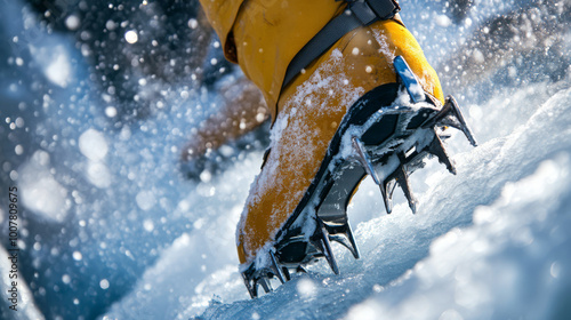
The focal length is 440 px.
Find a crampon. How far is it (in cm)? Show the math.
Pixel: (356, 157)
Edge pixels: (251, 296), (429, 97)
Span in pixels = sqrt((429 - 251)^2 + (296 - 97)^2) = 267 px
Physical span ≈ 25.0 cm
Distance from the camera = focal length * physical span / span in pixels = 440 * 25.0 / 267 = 41.2 cm
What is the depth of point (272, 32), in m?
0.441
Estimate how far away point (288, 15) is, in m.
0.429
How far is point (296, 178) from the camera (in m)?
0.427
